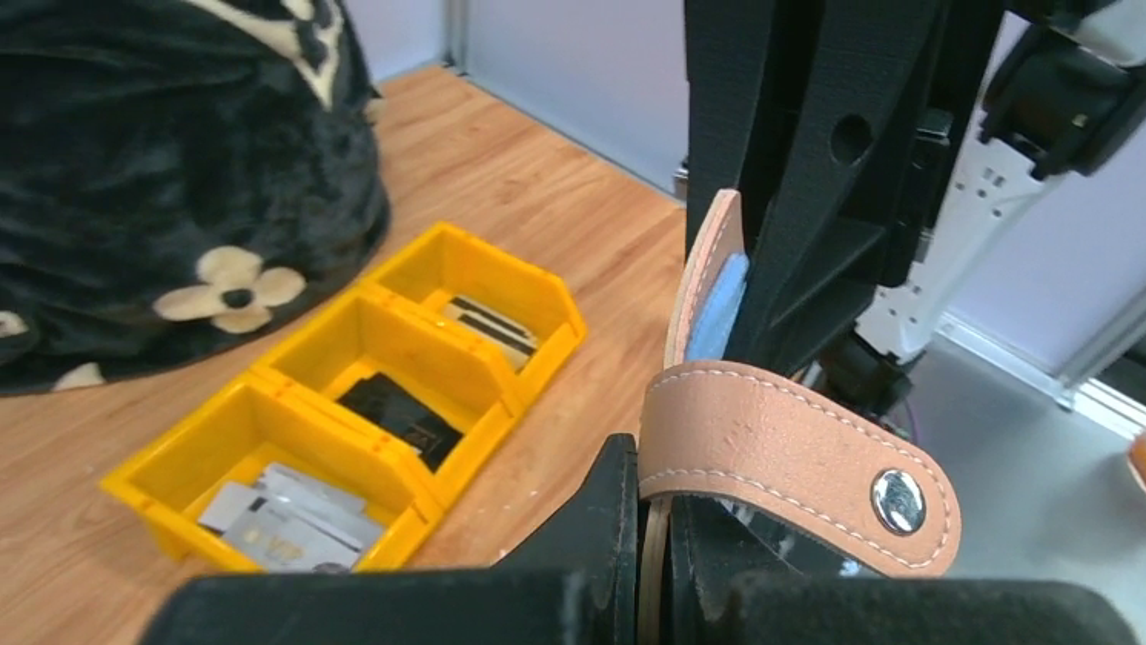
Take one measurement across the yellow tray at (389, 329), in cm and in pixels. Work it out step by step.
True size ≈ 19.3 cm
Edges: (294, 334), (438, 522)
Size in pixels = √((438 − 294)² + (522 − 334)²) = 237 px
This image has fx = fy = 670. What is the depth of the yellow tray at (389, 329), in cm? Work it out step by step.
Depth = focal length × true size ÷ size in pixels = 670 × 19.3 ÷ 237 = 54.6 cm
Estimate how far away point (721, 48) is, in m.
0.140
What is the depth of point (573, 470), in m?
0.603
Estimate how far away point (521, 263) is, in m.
0.647
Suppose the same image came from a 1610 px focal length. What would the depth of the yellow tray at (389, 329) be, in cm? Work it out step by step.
Depth = focal length × true size ÷ size in pixels = 1610 × 19.3 ÷ 237 = 131.1 cm
